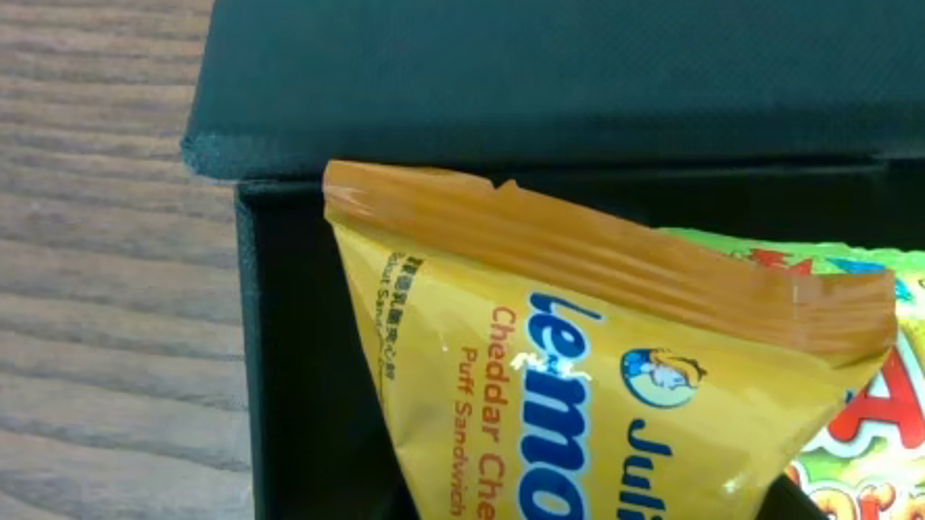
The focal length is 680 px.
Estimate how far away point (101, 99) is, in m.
0.157
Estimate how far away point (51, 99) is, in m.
0.157
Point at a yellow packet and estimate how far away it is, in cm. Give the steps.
Location: (617, 370)
Opposite edges: (368, 363), (840, 408)
Size in pixels = √((840 − 368)² + (408 − 363)²) = 474 px
Actual size ≈ 4.7 cm
Depth = focal length × actual size ÷ size in pixels = 680 × 4.7 ÷ 474 = 6.7 cm
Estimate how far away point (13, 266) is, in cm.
15.9
